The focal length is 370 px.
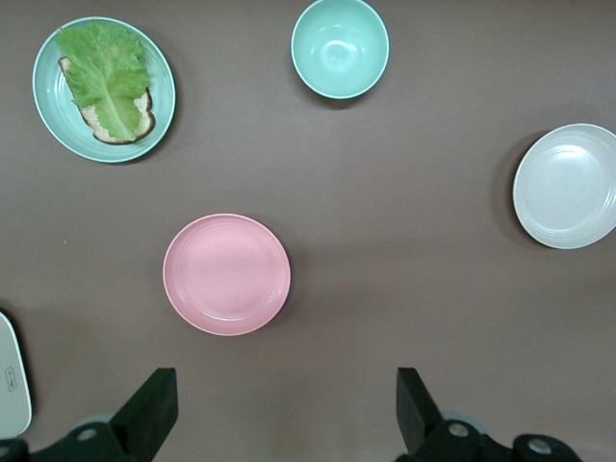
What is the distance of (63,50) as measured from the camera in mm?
517

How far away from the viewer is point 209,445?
655 millimetres

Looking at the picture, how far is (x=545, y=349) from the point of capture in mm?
651

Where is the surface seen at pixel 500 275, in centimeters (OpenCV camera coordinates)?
(32.0, 6.8, 62.5)

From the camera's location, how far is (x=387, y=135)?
581 millimetres

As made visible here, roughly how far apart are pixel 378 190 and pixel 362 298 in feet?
0.595

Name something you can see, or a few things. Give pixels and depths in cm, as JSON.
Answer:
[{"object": "pale pink plate", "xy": [228, 274], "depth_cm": 60.4}, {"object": "beige plate", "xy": [568, 186], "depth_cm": 59.6}]

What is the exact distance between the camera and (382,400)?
0.654m

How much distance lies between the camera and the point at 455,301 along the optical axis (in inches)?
24.78

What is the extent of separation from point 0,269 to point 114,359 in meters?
0.227

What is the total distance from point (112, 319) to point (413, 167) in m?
0.548

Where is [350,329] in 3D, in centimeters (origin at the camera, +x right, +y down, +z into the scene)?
(6.7, 15.9, 63.0)

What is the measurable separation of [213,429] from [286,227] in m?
0.381

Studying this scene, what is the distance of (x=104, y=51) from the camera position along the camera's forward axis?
1.702 feet

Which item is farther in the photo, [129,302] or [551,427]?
[551,427]

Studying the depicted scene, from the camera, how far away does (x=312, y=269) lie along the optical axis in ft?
2.005

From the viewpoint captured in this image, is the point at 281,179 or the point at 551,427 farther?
the point at 551,427

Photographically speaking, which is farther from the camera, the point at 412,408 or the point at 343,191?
the point at 343,191
